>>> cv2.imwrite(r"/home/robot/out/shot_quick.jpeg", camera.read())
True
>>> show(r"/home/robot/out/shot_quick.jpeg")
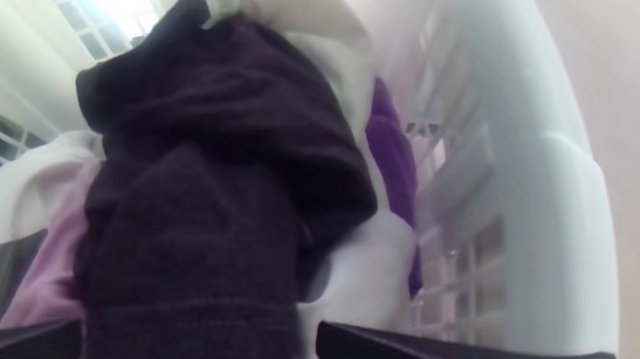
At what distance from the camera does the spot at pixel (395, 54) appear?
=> Looking through the camera, the spot at pixel (395, 54) is about 284 mm away.
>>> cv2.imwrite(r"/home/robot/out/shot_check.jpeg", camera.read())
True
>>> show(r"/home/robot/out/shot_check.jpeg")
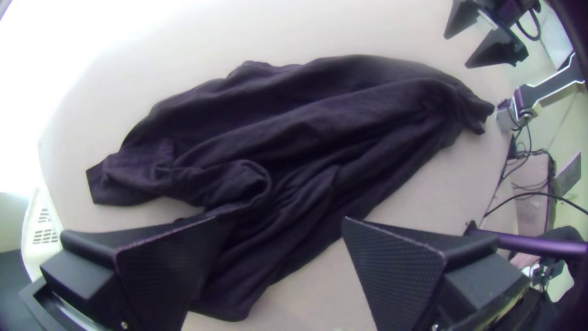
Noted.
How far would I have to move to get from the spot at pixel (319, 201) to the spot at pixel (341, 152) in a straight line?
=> The 3D distance between the spot at pixel (319, 201) and the spot at pixel (341, 152) comes to 62 mm.
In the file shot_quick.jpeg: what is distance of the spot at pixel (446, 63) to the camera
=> Measured from the camera, the spot at pixel (446, 63) is 202 mm away.
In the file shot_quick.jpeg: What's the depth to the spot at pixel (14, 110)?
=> From the lens, the spot at pixel (14, 110) is about 297 mm away.
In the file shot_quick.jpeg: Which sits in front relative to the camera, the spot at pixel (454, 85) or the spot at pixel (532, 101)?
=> Of the spot at pixel (454, 85) and the spot at pixel (532, 101), nearest the camera position is the spot at pixel (532, 101).
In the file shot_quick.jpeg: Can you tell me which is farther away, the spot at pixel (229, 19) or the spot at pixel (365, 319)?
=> Measured from the camera, the farther of the spot at pixel (229, 19) and the spot at pixel (365, 319) is the spot at pixel (229, 19).
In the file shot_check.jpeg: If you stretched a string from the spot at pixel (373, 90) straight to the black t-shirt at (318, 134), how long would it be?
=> distance from the spot at pixel (373, 90) to the black t-shirt at (318, 134) is roughly 106 mm
